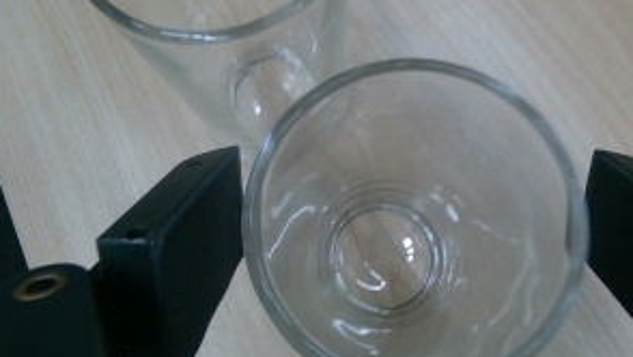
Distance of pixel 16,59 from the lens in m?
0.226 m
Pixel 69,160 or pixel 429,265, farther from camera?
Pixel 69,160
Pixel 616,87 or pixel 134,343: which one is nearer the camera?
Pixel 134,343
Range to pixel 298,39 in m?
0.109 m
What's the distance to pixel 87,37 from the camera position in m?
0.227 m
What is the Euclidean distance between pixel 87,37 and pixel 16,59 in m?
0.033 m
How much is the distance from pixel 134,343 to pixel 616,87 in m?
0.220 m
